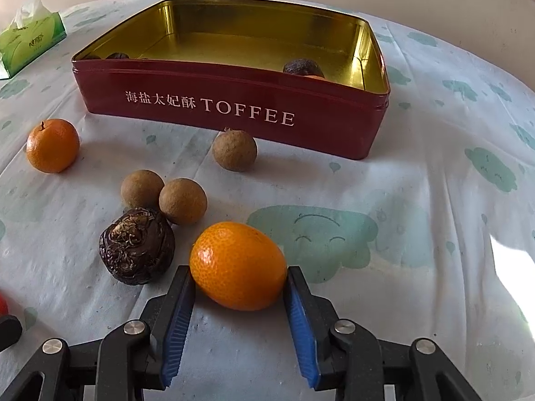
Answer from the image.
Is the strip of image to the left of the green tissue pack narrower than the strip to its right? Yes
Pulled directly away from the camera, would the dark wrinkled fruit at (137, 245) lead the way ahead of the green tissue pack? No
On a centred gripper, which side is a bumper pad against the green tissue pack least needed, left or right? Right
Suppose the robot is aiming for the dark wrinkled fruit at (137, 245) but is positioned above the orange at (235, 264) by mistake. To fix this, should it move left or right? Left
An arrow drawn on the photo from the dark wrinkled fruit at (137, 245) to the orange at (235, 264) points which way horizontally, left or right? Right
If a radar at the camera scanned the scene, which of the green tissue pack or the dark wrinkled fruit at (137, 245) would give the longer echo delay? The green tissue pack
